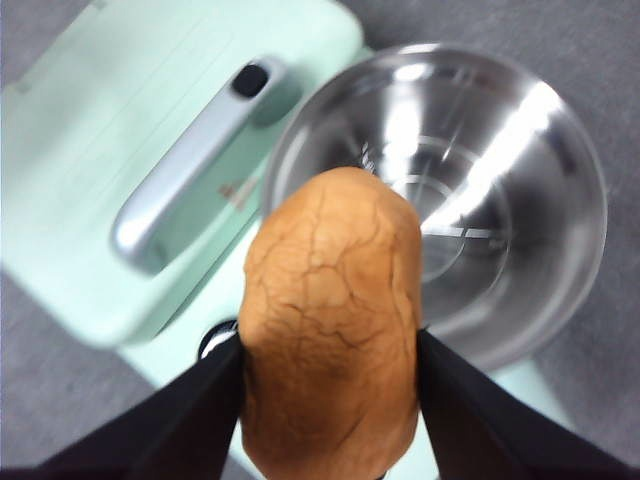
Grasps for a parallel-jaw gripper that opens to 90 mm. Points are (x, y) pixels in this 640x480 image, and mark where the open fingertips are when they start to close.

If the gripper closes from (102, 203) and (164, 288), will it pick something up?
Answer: No

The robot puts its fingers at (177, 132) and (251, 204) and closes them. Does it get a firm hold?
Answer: Yes

